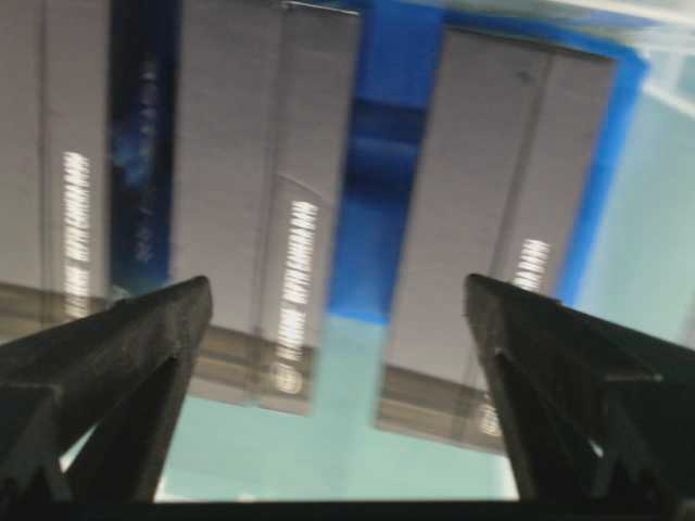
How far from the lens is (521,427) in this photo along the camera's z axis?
0.127 meters

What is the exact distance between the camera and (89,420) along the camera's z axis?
0.100m

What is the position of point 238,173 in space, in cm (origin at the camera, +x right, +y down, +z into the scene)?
(-3.4, -3.2, 23.0)

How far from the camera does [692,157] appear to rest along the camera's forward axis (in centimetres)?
30.1

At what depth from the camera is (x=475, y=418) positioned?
0.253m

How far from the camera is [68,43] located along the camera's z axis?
0.730ft

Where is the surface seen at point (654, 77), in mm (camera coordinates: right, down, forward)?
(128, -79, 290)

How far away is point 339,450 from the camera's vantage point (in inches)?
16.04

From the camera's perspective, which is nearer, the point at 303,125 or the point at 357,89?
the point at 303,125

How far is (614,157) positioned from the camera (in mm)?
300

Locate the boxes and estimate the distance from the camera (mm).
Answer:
(260, 164), 228 mm

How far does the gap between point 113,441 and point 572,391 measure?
77 millimetres

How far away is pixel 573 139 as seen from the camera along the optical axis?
21.6 cm

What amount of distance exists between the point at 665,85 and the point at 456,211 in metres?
0.128

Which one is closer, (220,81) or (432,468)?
(220,81)

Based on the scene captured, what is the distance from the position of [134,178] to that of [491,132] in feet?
0.443

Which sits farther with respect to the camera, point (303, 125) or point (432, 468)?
point (432, 468)

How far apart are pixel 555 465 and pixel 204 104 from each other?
15.7cm
